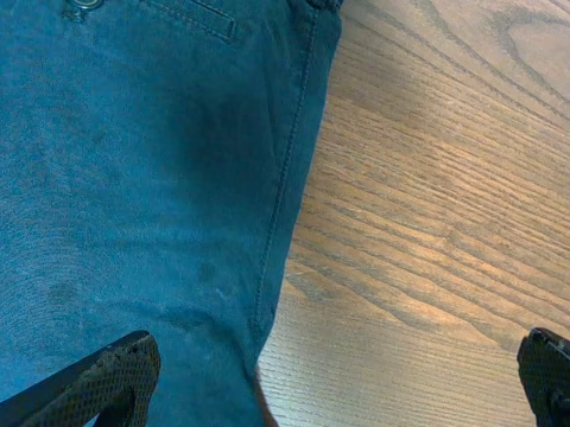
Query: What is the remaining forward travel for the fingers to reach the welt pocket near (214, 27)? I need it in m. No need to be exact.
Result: 0.16 m
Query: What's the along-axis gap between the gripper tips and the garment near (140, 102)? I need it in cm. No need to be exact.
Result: 12 cm
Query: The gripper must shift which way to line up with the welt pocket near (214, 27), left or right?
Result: left
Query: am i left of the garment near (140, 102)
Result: no
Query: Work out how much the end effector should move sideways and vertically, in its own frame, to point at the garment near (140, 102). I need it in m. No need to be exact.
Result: 0.10 m to the left, then 0.04 m up
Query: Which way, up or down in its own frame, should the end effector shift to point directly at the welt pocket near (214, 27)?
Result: up
